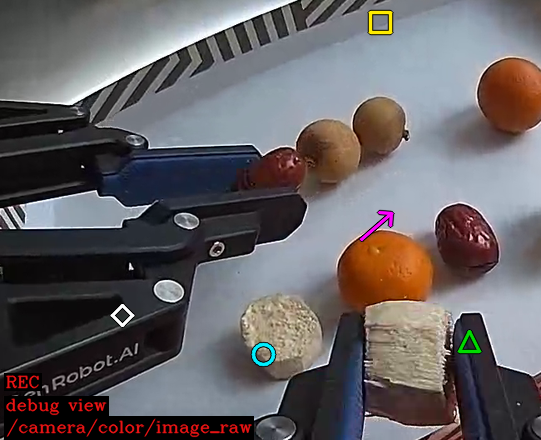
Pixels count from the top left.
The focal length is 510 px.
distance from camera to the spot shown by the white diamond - 4.1 inches
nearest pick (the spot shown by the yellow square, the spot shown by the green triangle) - The spot shown by the green triangle
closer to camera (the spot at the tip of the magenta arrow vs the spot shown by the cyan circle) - The spot shown by the cyan circle
